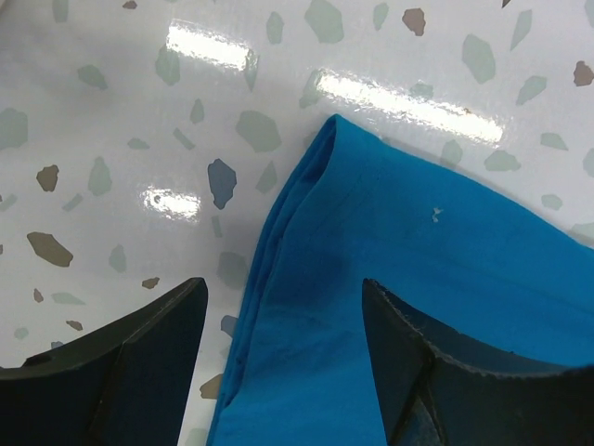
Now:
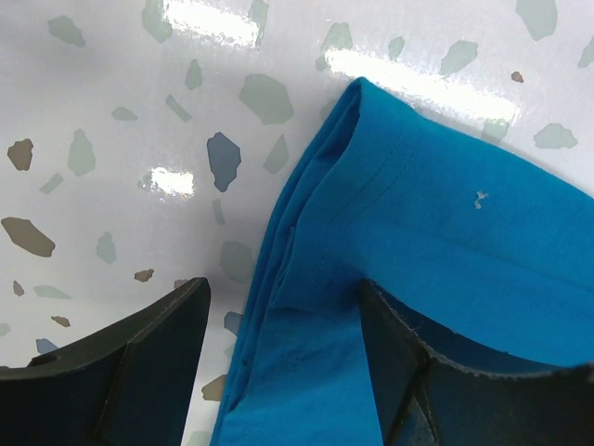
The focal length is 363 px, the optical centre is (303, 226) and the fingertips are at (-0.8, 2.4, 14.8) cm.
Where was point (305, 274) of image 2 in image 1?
[291, 280]
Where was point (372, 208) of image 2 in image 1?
[349, 222]
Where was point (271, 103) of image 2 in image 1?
[262, 134]
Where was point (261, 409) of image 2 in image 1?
[254, 405]
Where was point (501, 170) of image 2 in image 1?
[453, 189]
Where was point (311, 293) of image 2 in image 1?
[297, 296]
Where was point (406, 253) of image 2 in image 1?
[379, 260]
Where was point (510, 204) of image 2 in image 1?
[466, 218]
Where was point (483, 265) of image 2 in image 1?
[446, 271]
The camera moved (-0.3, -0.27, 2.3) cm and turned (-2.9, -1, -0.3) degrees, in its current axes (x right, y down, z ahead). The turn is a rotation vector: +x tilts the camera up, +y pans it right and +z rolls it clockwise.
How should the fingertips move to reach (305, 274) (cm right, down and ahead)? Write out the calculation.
Match in image 1: (291, 280)
Lens distortion: small
Without the rotation = (291, 280) rotated by (2.9, 1, 0.3) degrees = (297, 261)
Disparity in y = 261 - 274 = -13 px
Pixels from centre = 261 - 226 = 35 px
Depth = (focal length × move down - pixels from centre × move ahead) / disparity = (363 × (-0.27) - 35 × 2.3) / (-13) = (-98.01 - 80.5) / (-13) = -178.51 / (-13) = 13.7 cm
Right of the camera = (x - centre x) × depth / focal length = (305 - 303) × 13.7 / 363 = 0.1 cm
Down from the camera = (y - centre y) × depth / focal length = (274 - 226) × 13.7 / 363 = 1.8 cm
From the fingertips = (right, down, depth) - fingertips = (0.1, 1.8, 13.7) - (-0.8, 2.4, 14.8) = (0.9, -0.6, -1.1) cm
Between the fingers? maybe
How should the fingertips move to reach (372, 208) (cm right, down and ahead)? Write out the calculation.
Match in image 1: (349, 222)
Lens distortion: small
Without the rotation = (349, 222) rotated by (2.9, 1, 0.3) degrees = (356, 204)
Disparity in x = 356 - 372 = -16 px
Pixels from centre = 356 - 303 = 53 px
Depth = (focal length × move right - pixels from centre × move ahead) / disparity = (363 × (-0.3) - 53 × 2.3) / (-16) = (-108.9 - 121.9) / (-16) = -230.8 / (-16) = 14.4 cm
Right of the camera = (x - centre x) × depth / focal length = (372 - 303) × 14.4 / 363 = 2.7 cm
Down from the camera = (y - centre y) × depth / focal length = (208 - 226) × 14.4 / 363 = -0.7 cm
From the fingertips = (right, down, depth) - fingertips = (2.7, -0.7, 14.4) - (-0.8, 2.4, 14.8) = (3.5, -3.1, -0.4) cm
Between the fingers? no
